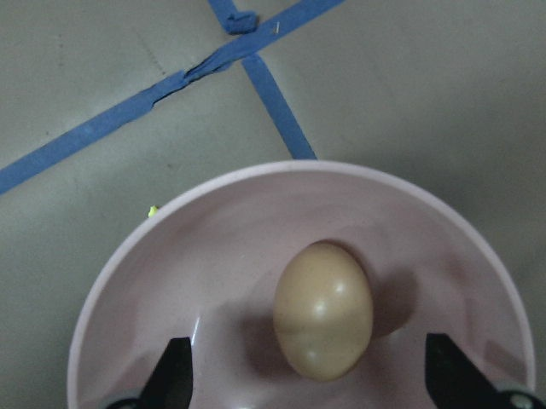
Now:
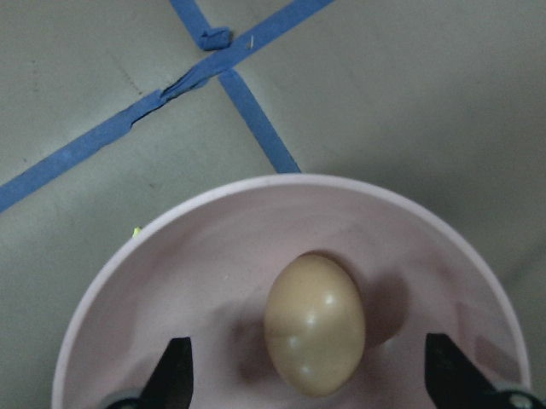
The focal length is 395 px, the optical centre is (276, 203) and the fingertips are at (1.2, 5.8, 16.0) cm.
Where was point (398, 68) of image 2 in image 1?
[423, 62]
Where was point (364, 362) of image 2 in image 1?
[370, 351]
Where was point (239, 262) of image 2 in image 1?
[251, 247]
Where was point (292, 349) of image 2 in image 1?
[300, 335]
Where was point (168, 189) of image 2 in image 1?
[186, 170]
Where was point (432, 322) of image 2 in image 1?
[439, 316]
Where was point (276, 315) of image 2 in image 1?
[286, 301]
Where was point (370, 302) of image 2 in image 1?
[379, 294]
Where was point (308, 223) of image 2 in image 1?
[323, 211]
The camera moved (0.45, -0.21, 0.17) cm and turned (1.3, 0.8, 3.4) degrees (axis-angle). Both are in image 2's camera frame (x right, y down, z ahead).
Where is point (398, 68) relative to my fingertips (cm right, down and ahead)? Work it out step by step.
In image 1: (423, 62)
Lens distortion: small
With the camera's turn undone = (423, 62) rotated by (-1.3, -0.8, -3.4) degrees = (407, 65)
Parallax in x = 407 - 398 = 9 px, too small to triangulate
Depth by eye ≈ 18.3 cm
Right of the camera = (x - centre x) × depth / focal length = (398 - 276) × 18.3 / 395 = 5.7 cm
Down from the camera = (y - centre y) × depth / focal length = (68 - 203) × 18.3 / 395 = -6.3 cm
Offset = (right, down, depth) - fingertips = (5.7, -6.3, 18.3) - (1.2, 5.8, 16.0) = (4.5, -12.1, 2.3) cm
Between the fingers? no
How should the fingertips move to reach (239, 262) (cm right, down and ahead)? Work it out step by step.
In image 1: (251, 247)
Lens distortion: small
With the camera's turn undone = (251, 247) rotated by (-1.3, -0.8, -3.4) degrees = (248, 258)
Parallax in x = 248 - 239 = 9 px, too small to triangulate
Depth by eye ≈ 17.6 cm
Right of the camera = (x - centre x) × depth / focal length = (239 - 276) × 17.6 / 395 = -1.6 cm
Down from the camera = (y - centre y) × depth / focal length = (262 - 203) × 17.6 / 395 = 2.6 cm
Offset = (right, down, depth) - fingertips = (-1.6, 2.6, 17.6) - (1.2, 5.8, 16.0) = (-2.8, -3.2, 1.6) cm
Between the fingers? no
